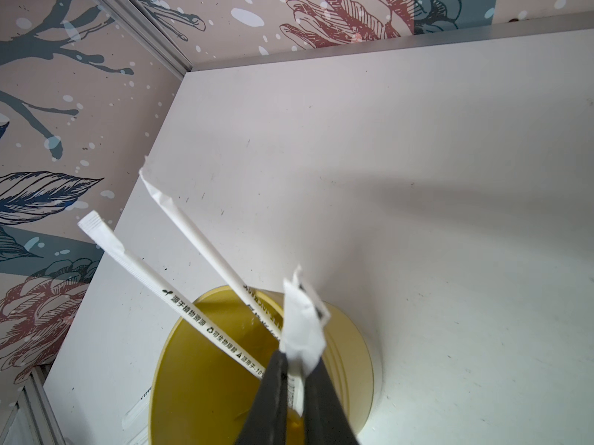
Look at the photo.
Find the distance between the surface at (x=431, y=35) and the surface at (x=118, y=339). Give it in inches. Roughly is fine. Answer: 26 inches
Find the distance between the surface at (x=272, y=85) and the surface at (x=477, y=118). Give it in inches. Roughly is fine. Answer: 12 inches
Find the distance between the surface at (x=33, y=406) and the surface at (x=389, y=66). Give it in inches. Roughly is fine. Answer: 34 inches
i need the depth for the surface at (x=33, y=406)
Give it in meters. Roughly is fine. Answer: 0.50 meters
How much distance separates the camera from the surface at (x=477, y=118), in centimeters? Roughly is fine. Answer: 26 centimeters
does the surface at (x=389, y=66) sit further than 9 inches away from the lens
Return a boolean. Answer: true
